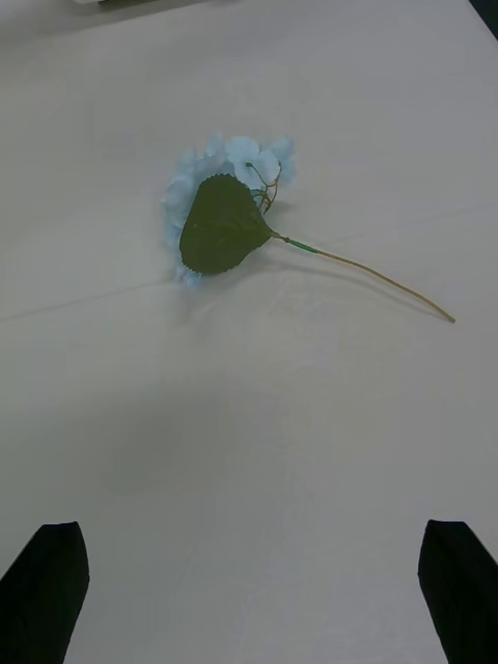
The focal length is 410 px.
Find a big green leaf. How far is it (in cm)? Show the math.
Position in the image: (220, 225)
Edges: (180, 250), (254, 201)
Apparent size = √((254 - 180)² + (250 - 201)²) = 89 px
Physical size ≈ 8.3 cm
Depth = focal length × physical size / apparent size = 410 × 8.3 / 89 = 38.2 cm
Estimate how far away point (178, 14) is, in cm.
57.5
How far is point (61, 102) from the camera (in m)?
0.524
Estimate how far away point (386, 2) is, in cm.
55.0
